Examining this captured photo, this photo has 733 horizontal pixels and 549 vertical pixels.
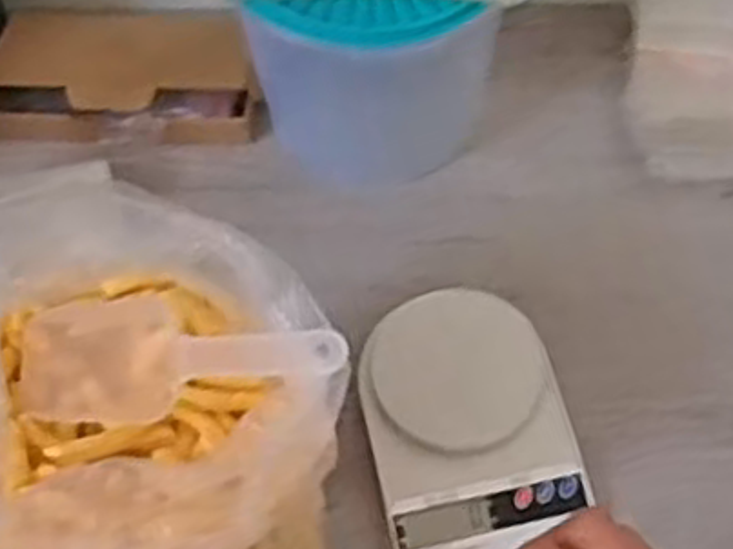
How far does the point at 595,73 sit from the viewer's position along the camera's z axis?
36.40 inches

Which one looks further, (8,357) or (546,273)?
(546,273)

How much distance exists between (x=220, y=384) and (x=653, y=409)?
0.345 metres

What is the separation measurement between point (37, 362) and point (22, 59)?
40.9 cm

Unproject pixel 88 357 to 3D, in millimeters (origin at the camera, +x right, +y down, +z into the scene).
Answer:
(-130, 38, 572)

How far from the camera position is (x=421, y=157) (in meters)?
0.902

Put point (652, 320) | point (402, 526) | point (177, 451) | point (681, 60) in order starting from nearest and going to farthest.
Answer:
point (177, 451) → point (402, 526) → point (652, 320) → point (681, 60)

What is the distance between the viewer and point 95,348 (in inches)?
22.55

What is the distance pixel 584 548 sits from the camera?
0.370 meters

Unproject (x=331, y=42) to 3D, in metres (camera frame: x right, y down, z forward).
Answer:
(-0.023, -0.152, 0.755)

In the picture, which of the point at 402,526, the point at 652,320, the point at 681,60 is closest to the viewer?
the point at 402,526

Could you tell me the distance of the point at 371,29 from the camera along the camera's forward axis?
75.3cm

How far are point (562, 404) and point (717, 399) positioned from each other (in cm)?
10.9

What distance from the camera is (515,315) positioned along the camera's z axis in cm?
79.6

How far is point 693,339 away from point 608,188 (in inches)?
5.49

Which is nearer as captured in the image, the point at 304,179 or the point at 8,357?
the point at 8,357

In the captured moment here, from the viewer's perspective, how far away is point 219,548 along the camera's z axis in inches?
19.63

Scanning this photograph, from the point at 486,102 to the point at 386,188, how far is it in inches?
4.19

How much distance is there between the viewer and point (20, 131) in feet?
2.926

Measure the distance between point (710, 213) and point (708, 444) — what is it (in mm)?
189

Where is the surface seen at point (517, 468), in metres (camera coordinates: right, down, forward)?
(0.099, 0.126, 0.766)

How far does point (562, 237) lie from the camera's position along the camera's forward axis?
866 millimetres
